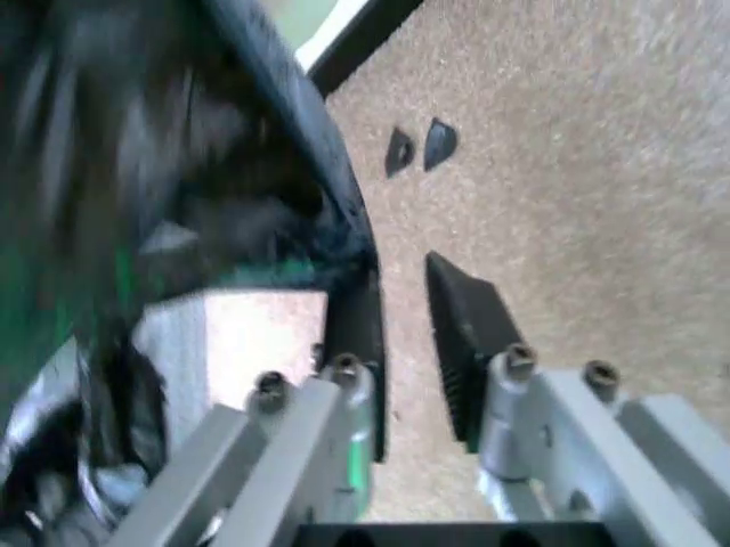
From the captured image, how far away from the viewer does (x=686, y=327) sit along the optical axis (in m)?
0.278

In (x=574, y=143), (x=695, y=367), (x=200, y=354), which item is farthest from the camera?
(x=200, y=354)

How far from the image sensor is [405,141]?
0.474m

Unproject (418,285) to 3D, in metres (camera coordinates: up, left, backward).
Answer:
(-0.010, -0.067, -0.431)

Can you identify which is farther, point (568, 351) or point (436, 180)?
point (436, 180)

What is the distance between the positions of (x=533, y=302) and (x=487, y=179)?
112 millimetres

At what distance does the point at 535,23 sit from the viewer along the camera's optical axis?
389 millimetres

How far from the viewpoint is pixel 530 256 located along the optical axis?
1.179ft

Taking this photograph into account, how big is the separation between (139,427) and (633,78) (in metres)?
0.900

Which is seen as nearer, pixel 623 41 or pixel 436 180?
pixel 623 41

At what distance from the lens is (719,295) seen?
26.9 centimetres

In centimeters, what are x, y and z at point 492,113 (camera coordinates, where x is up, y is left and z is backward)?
(13.3, -14.6, -40.6)

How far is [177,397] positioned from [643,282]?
759mm

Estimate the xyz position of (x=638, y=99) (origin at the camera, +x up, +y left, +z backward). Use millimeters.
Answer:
(115, -245, -319)

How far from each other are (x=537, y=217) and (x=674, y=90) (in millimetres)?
128

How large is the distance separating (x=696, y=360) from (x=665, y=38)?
8.13 inches

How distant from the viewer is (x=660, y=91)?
1.014 feet

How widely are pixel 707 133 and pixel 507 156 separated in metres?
0.158

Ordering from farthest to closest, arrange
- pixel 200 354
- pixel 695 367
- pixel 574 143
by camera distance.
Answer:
1. pixel 200 354
2. pixel 574 143
3. pixel 695 367

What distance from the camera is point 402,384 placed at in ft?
1.385

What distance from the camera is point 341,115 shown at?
1.804ft

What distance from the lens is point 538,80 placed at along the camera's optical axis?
37.9 cm

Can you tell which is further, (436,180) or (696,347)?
(436,180)
